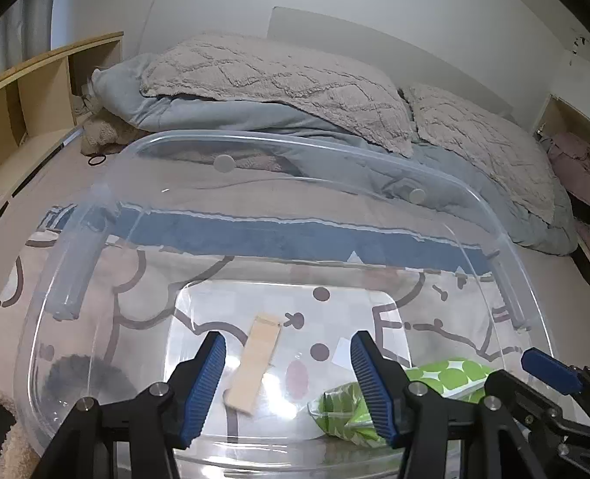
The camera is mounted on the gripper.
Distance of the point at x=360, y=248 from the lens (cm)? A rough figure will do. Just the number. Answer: 44
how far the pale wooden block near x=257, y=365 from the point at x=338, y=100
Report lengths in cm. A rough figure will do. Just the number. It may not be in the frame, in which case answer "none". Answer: 55
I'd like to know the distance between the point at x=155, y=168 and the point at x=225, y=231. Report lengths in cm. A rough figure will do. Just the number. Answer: 20
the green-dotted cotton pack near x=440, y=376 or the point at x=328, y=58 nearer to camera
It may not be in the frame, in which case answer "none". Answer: green-dotted cotton pack near x=440, y=376
